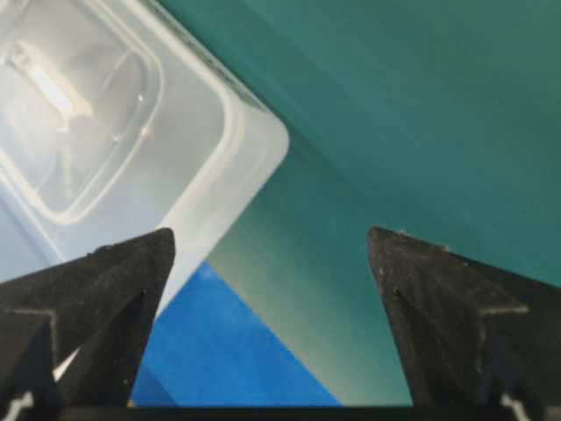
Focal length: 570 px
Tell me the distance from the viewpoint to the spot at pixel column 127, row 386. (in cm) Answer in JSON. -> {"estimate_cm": 13.1}
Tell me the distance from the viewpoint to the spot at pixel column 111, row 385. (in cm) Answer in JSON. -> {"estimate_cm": 12.1}
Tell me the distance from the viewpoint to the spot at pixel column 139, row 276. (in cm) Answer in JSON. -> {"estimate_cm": 13.3}
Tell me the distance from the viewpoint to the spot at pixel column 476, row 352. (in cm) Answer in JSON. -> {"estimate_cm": 9.9}
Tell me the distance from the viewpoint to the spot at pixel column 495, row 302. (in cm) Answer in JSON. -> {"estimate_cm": 9.4}
